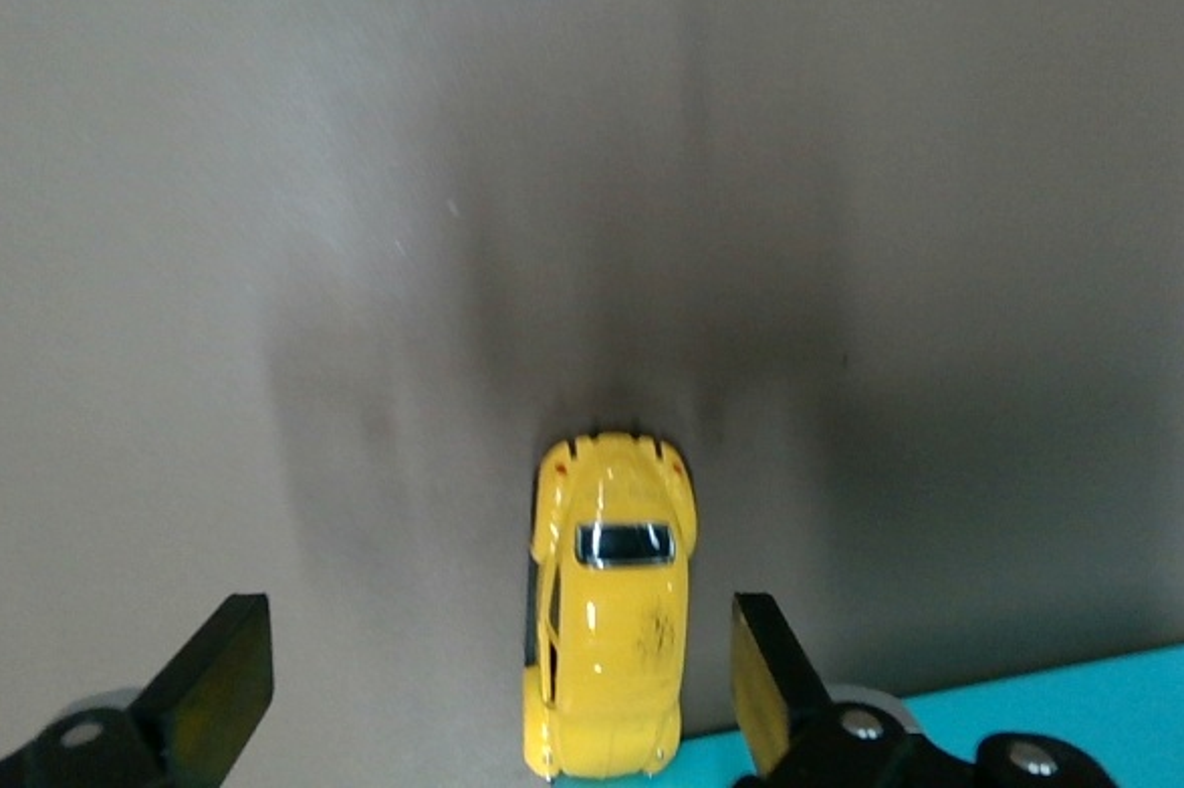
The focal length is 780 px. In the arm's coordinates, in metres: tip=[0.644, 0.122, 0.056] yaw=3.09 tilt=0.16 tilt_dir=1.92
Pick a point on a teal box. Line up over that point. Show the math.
Teal box: pixel (1031, 708)
Going straight down, the gripper lands at: (503, 469)
Gap right in the image ≈ 0.166 m
Gap up in the image ≈ -0.085 m
Image right, in the arm's axes = (cos(yaw), sin(yaw)) = (cos(3.09), sin(3.09)) = (-0.999, 0.052)
Image up, in the arm's axes = (-sin(yaw), cos(yaw)) = (-0.052, -0.999)
Move = gap right · image right + gap up · image up = 0.166 · (-0.999, 0.052) + (-0.085) · (-0.052, -0.999) = (-0.161, 0.094) m
Target = tip + move = (0.644, 0.122) + (-0.161, 0.094) = (0.483, 0.216) m
Distance to move = √((-0.161)² + 0.094²) = 0.186 m
Lined up already (within 0.02 m)? 0.186 ≥ 0.02, so no
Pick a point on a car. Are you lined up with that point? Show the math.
Car: pixel (608, 627)
Going straight down, the gripper lands at: (503, 469)
Gap right in the image ≈ 0.027 m
Gap up in the image ≈ -0.033 m
Image right, in the arm's axes = (cos(yaw), sin(yaw)) = (cos(3.09), sin(3.09)) = (-0.999, 0.052)
Image up, in the arm's axes = (-sin(yaw), cos(yaw)) = (-0.052, -0.999)
Move = gap right · image right + gap up · image up = 0.027 · (-0.999, 0.052) + (-0.033) · (-0.052, -0.999) = (-0.025, 0.034) m
Target = tip + move = (0.644, 0.122) + (-0.025, 0.034) = (0.619, 0.156) m
Distance to move = √((-0.025)² + 0.034²) = 0.042 m
Lined up (within 0.02 m)? 0.042 ≥ 0.02, so no
